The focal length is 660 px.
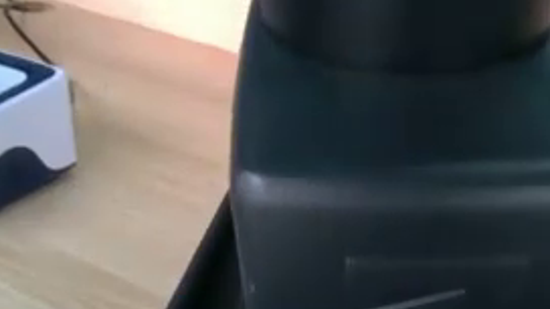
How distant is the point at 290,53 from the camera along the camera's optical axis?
6.8cm

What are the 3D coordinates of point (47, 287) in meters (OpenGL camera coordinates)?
(-0.111, -0.067, -0.331)

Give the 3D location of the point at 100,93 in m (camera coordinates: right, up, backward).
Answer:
(-0.144, 0.049, -0.571)

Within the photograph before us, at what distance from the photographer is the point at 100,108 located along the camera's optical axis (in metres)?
0.54

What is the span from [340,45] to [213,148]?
0.44m

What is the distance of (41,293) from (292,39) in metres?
0.29

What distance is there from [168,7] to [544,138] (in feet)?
2.33

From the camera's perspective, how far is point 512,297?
60mm

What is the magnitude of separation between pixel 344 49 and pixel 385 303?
24 mm

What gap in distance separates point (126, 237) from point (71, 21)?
1.440 ft

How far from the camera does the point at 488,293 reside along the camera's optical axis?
0.195 feet

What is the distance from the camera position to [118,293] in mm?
331

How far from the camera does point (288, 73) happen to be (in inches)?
2.55

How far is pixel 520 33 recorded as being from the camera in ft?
0.20

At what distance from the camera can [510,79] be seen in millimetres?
62

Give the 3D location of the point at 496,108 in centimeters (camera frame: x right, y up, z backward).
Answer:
(2.0, 0.4, -5.9)

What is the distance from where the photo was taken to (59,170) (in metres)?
0.43

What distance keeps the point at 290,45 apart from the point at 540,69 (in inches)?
0.97
